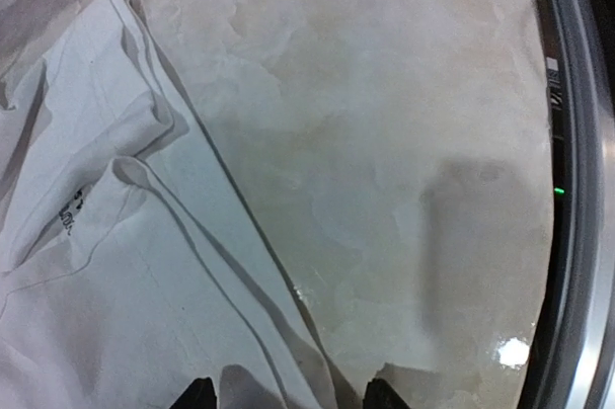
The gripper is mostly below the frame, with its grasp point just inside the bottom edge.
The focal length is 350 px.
From fingertips to the white cloth at (127,266), what's the distance? (Unit: centimetres)
Answer:
Estimated at 7.9cm.
